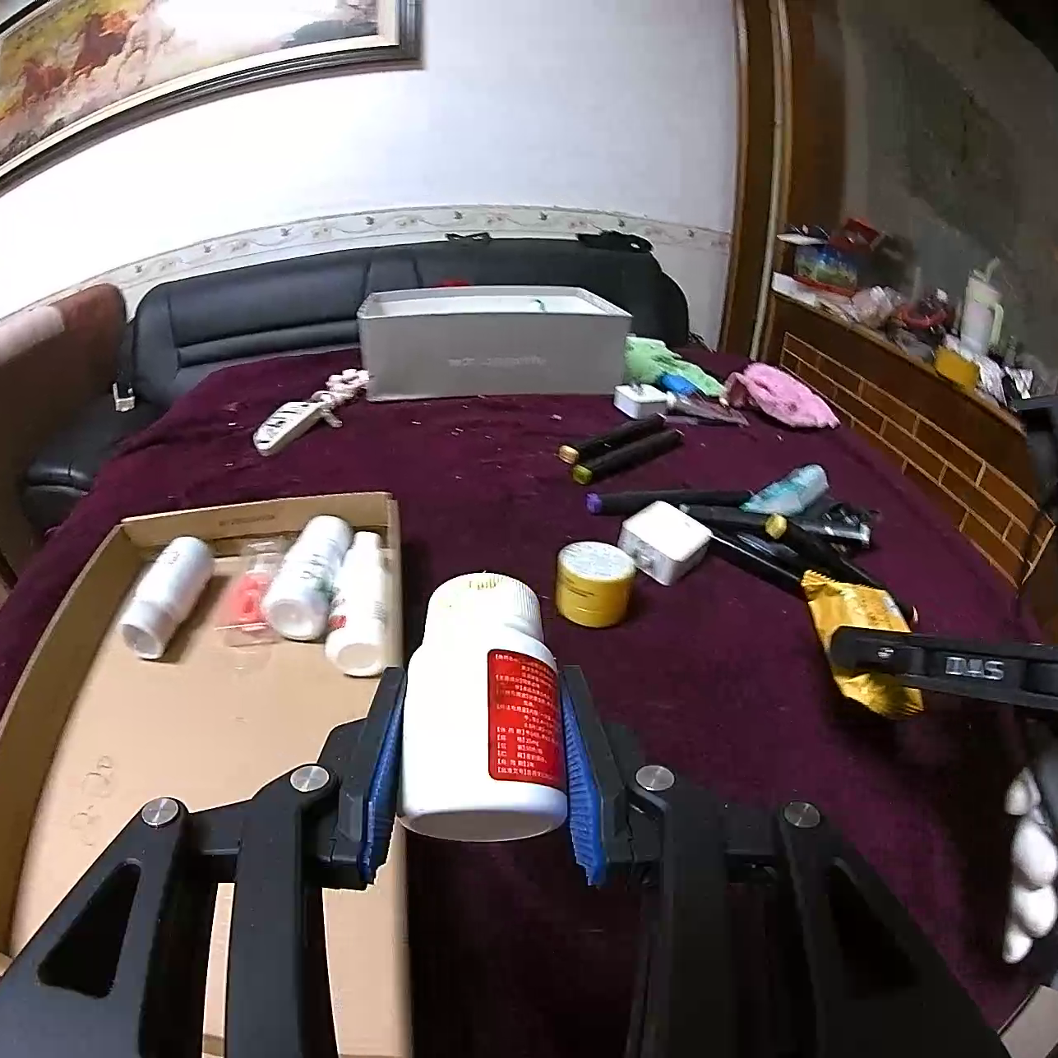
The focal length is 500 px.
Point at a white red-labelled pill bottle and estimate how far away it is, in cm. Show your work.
Location: (481, 706)
Opposite edges: (406, 702), (560, 713)
Size in pixels = sqrt((560 - 406)**2 + (713 - 702)**2) = 154 px
Actual size ~ 3.2 cm
Depth = focal length * actual size / size in pixels = 500 * 3.2 / 154 = 10.4 cm
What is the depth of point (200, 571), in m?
0.274
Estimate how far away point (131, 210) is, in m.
1.154
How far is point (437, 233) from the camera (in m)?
1.451
